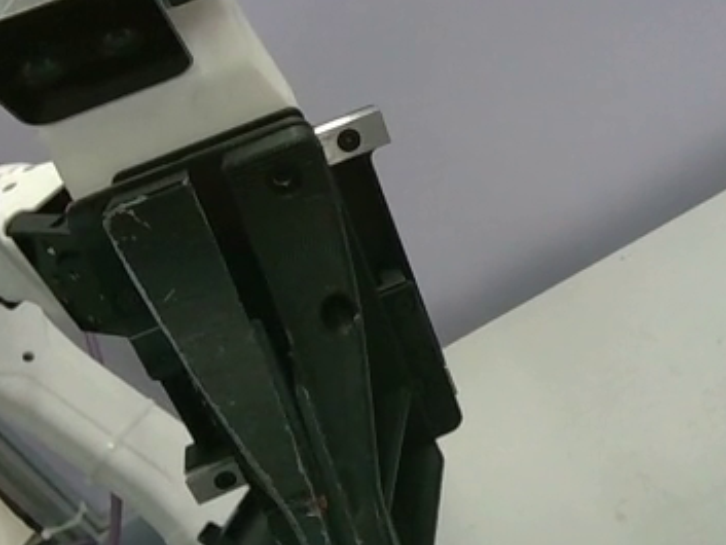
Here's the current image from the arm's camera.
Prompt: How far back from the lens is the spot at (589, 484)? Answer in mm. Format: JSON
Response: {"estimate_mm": 553}

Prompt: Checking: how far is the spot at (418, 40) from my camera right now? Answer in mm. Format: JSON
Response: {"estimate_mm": 690}

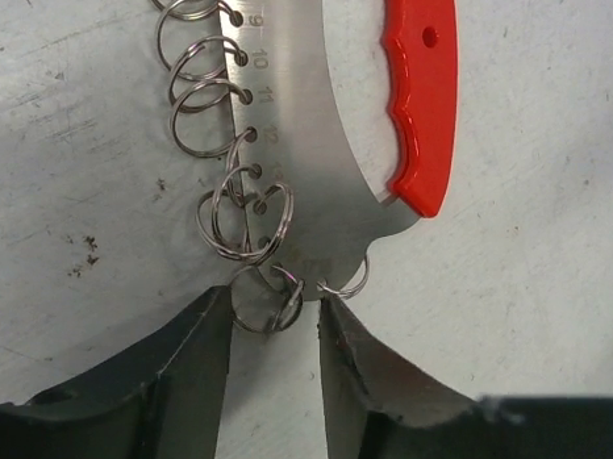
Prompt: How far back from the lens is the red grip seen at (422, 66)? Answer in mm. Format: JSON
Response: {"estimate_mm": 173}

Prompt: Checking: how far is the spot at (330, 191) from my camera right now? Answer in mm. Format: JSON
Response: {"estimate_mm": 163}

